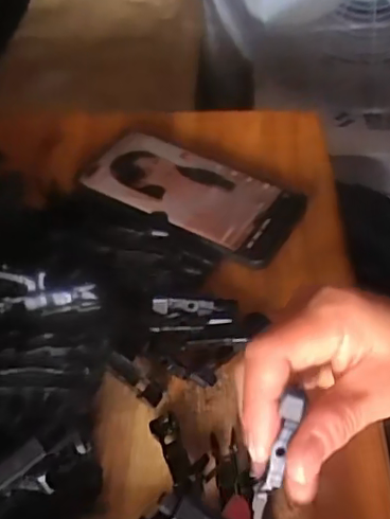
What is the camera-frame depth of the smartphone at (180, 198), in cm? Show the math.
Edge pixels: (101, 154), (289, 237)
Actual size across the line of sight: about 15.3 cm
Apparent size = sqrt((289 - 101)^2 + (237 - 154)^2) = 206 px
Focal length: about 600 px
Depth = focal length * actual size / apparent size = 600 * 15.3 / 206 = 44.6 cm
